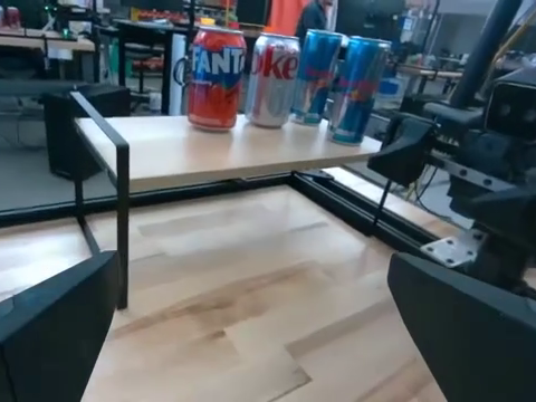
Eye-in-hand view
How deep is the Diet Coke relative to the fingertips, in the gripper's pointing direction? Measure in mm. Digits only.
432
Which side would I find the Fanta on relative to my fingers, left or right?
left
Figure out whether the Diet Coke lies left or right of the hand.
right
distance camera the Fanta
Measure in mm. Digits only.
446
